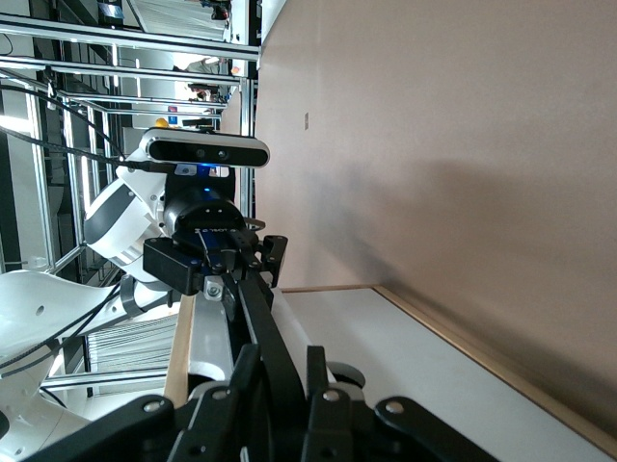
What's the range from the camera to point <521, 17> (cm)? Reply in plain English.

In camera coordinates, point <521, 17> has a depth of 20.4 centimeters.

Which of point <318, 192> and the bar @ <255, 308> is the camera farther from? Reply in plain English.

Of point <318, 192> and the bar @ <255, 308>, the more remote from the camera is point <318, 192>.

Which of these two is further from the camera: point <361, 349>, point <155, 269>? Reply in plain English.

For point <361, 349> versus point <155, 269>, the deeper object is point <155, 269>.

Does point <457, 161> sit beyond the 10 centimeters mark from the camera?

Yes.

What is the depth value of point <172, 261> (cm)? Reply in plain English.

Point <172, 261> has a depth from the camera of 27.0 centimeters.

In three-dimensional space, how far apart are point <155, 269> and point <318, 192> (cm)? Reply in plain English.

The Euclidean distance from point <155, 269> to point <318, 192> measures 35.5 centimeters.

